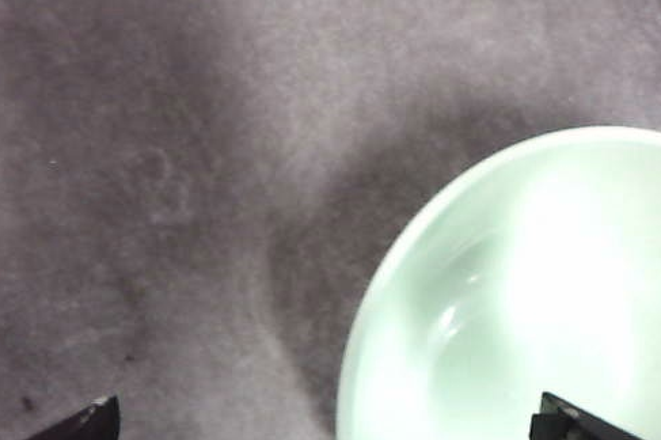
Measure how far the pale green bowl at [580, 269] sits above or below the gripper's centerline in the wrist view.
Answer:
up: 1.0 cm
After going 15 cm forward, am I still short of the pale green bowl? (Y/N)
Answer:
N
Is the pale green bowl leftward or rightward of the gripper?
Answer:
right
